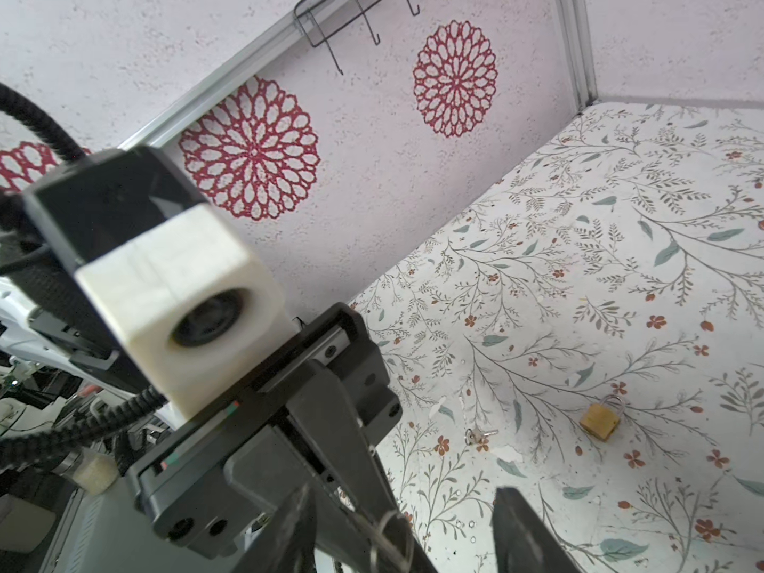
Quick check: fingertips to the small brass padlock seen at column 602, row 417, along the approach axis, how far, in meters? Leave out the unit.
0.179
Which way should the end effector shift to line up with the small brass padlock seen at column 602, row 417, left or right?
right
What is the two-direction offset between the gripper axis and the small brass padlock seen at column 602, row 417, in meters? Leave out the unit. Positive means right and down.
(0.179, 0.141)
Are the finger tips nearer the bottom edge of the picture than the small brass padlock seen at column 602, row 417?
yes
